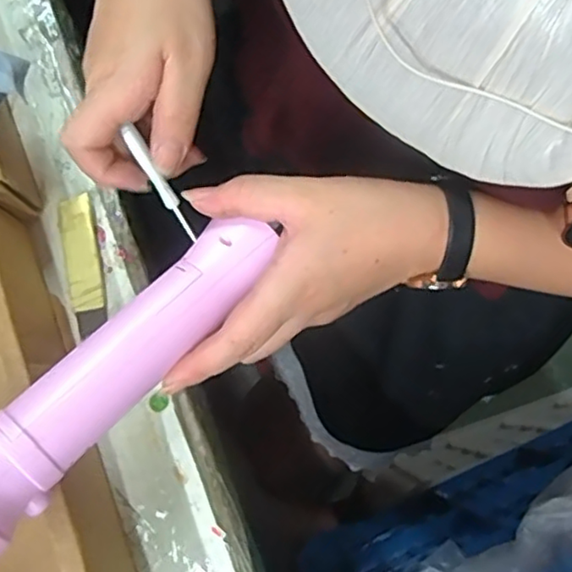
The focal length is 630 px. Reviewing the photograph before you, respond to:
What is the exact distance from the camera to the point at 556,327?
19.78 inches

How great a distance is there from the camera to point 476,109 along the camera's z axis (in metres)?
0.26

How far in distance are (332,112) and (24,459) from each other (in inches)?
9.93

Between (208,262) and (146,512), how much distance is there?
14.3 centimetres

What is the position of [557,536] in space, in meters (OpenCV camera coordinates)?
(0.157, 0.144, 0.367)

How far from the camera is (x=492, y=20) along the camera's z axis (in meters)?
0.22

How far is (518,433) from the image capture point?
88.9 centimetres

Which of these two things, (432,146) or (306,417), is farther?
(306,417)

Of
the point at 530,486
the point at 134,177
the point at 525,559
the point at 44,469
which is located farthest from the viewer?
the point at 530,486

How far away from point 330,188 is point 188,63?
89mm

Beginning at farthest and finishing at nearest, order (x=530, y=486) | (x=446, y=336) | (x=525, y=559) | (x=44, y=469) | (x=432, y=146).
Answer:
(x=530, y=486) > (x=446, y=336) > (x=525, y=559) > (x=432, y=146) > (x=44, y=469)

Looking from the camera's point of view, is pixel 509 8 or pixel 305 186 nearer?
pixel 509 8

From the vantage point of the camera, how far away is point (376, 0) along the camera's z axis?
249 mm

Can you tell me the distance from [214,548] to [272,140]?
0.25 meters

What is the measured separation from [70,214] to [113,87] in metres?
0.10

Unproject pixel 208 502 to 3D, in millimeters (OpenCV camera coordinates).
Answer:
(-41, 116, 338)

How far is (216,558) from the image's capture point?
33.6cm

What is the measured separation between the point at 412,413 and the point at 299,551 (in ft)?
0.86

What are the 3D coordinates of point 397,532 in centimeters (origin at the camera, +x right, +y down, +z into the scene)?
(11.1, 24.7, 63.4)

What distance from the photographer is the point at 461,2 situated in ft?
0.75

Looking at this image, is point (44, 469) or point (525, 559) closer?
point (44, 469)

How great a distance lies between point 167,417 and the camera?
34.7cm

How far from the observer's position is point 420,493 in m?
0.71
